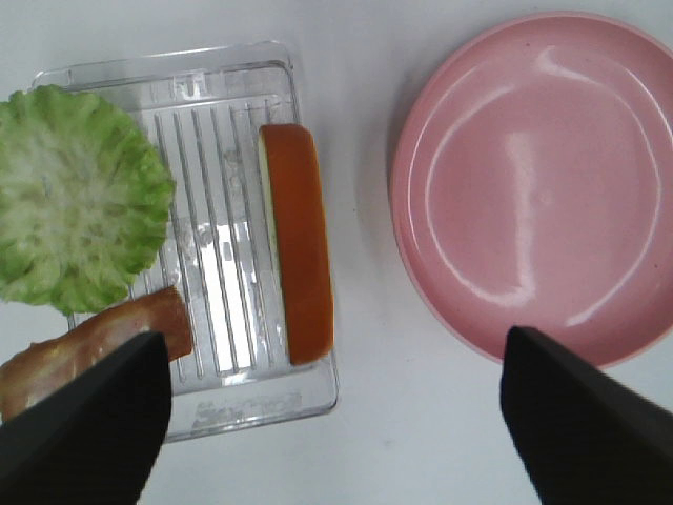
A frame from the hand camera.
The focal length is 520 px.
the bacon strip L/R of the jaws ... left
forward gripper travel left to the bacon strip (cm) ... 10.5
